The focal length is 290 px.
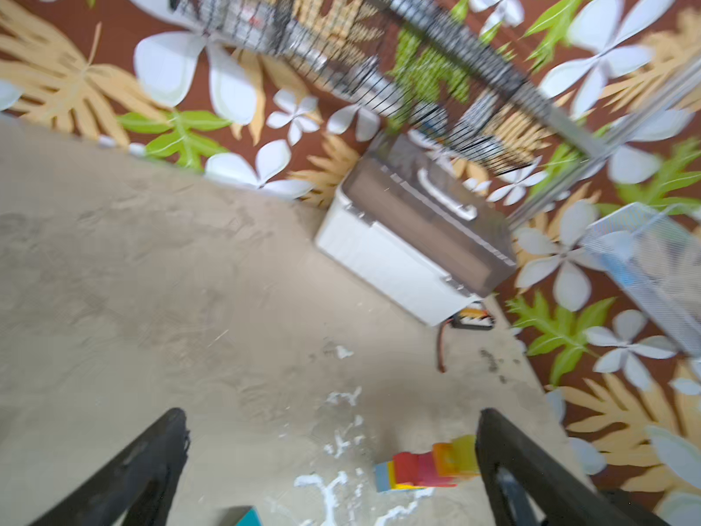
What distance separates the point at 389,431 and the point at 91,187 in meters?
0.572

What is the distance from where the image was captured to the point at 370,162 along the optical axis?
1.566ft

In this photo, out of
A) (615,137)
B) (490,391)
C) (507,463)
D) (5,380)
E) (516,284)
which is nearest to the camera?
(507,463)

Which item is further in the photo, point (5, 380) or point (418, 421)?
point (418, 421)

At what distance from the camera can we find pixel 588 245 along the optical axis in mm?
661

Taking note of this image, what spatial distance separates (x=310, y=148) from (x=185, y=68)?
0.247m

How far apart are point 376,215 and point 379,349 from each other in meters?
0.224

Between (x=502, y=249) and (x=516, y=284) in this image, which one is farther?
(x=516, y=284)

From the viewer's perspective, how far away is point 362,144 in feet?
2.051

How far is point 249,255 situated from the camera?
19.86 inches

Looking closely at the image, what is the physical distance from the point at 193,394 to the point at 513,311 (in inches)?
34.01

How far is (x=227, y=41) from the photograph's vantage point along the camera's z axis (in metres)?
0.438

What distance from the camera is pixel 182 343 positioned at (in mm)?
371

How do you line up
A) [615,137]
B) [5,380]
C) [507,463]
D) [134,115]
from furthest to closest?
[615,137] → [134,115] → [5,380] → [507,463]

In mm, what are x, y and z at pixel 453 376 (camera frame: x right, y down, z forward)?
(203, 211, 606)

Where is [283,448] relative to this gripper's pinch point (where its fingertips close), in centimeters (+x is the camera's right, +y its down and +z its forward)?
(-7.9, 16.7, 27.3)

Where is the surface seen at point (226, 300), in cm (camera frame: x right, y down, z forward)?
(-18.9, 5.2, 43.6)

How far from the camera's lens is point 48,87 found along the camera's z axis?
0.426 m

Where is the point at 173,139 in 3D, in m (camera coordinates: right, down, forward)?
(-0.332, -0.216, 0.527)

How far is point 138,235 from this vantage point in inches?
16.49

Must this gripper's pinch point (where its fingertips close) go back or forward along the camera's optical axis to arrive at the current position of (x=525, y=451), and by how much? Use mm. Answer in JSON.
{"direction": "back", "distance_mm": 17}

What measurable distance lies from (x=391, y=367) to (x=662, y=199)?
0.671m

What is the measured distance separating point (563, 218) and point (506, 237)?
406 mm

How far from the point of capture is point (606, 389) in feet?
2.294

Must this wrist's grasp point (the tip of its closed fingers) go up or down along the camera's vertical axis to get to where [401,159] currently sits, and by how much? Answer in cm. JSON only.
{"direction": "up", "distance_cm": 21.4}

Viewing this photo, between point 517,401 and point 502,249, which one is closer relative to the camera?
point 502,249

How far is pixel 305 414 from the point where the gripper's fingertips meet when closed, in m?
0.348
